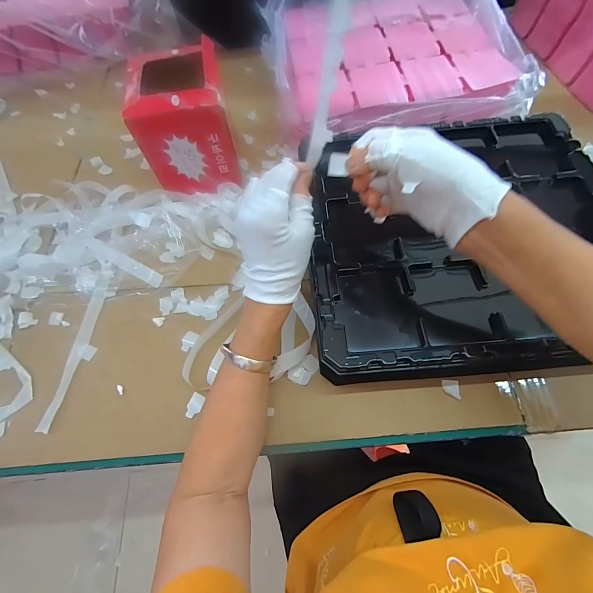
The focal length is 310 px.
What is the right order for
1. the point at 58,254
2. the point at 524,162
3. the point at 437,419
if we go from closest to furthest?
1. the point at 437,419
2. the point at 58,254
3. the point at 524,162

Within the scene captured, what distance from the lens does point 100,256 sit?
44.0 cm

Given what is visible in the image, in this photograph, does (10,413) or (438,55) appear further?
(438,55)

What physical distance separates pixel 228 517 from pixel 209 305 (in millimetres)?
243

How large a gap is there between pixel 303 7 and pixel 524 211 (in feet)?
1.924

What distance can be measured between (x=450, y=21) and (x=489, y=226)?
52.1cm

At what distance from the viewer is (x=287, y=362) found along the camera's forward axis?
374mm

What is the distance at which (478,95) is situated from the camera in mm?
451

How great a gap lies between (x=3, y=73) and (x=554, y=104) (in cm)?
112.3

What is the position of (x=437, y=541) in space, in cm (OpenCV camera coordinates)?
(11.3, 19.6, 24.8)

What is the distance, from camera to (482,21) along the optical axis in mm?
506

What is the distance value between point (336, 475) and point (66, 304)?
1.709ft

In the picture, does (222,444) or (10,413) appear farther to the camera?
(10,413)

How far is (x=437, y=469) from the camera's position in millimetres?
521

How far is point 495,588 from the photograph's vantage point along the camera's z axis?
206 mm

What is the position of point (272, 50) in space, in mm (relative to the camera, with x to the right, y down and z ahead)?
(-39, -409, 514)

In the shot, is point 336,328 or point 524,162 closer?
point 336,328

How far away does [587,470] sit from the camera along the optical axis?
93.7 centimetres

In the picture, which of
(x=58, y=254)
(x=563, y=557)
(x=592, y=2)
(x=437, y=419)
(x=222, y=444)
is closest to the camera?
(x=563, y=557)

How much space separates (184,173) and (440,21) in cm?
51.0

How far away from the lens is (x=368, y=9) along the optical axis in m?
0.555

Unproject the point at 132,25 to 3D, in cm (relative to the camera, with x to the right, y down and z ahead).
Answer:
(-34.4, -57.0, 64.8)

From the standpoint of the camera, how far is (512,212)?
0.228 metres
